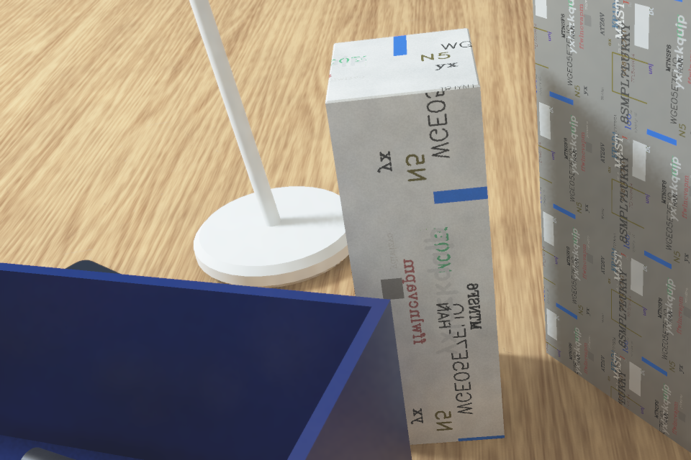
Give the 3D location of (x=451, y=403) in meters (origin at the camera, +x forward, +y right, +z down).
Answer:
(0.495, 0.054, 0.088)

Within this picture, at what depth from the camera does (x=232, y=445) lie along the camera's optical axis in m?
0.493

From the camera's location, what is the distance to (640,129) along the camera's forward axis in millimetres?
427

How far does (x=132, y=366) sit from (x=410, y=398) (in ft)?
0.461

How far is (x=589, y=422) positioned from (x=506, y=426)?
0.141 feet

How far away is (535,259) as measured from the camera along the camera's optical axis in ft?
2.120

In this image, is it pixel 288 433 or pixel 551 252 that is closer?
pixel 288 433

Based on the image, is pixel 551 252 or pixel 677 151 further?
pixel 551 252

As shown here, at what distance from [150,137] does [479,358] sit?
516mm

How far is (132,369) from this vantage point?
1.605 feet

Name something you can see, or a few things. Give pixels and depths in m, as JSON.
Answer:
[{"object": "box", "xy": [422, 221], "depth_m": 0.442}]

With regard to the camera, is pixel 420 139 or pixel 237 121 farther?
pixel 237 121

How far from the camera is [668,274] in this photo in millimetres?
446

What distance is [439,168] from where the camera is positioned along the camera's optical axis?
1.404ft

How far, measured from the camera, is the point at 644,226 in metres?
0.448

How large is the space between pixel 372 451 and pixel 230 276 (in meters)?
0.272

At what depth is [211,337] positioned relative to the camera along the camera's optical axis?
45.8 cm

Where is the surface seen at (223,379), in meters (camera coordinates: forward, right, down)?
(0.470, -0.059, 0.072)
